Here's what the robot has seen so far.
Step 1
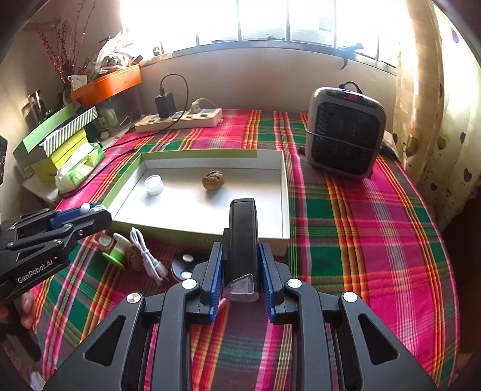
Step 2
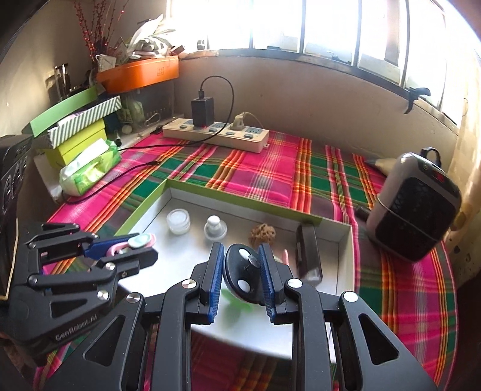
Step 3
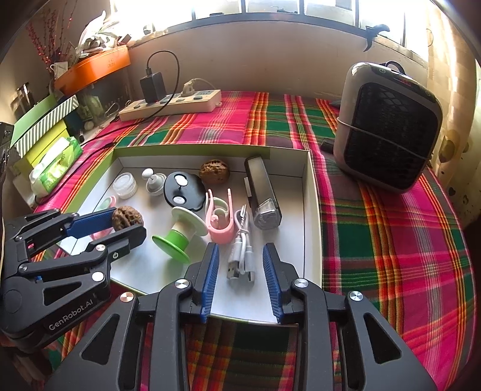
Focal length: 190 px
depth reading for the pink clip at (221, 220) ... 0.145 m
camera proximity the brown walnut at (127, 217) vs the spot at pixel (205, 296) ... the spot at pixel (205, 296)
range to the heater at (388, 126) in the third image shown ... 0.120 m
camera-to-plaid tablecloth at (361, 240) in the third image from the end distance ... 0.182 m
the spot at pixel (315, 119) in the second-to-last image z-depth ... 0.413 m
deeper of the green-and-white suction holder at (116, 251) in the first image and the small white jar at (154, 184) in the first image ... the small white jar
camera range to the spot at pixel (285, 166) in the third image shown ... 0.178 m
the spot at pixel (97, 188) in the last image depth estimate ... 0.178 m
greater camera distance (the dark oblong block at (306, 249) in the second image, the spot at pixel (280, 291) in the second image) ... the dark oblong block at (306, 249) in the second image
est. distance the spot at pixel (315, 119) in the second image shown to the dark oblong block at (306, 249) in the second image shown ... 0.378 m
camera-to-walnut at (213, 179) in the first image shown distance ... 0.236 m
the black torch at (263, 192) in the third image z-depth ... 0.140 m
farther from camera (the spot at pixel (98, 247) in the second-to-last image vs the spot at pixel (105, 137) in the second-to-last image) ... the spot at pixel (105, 137) in the second-to-last image
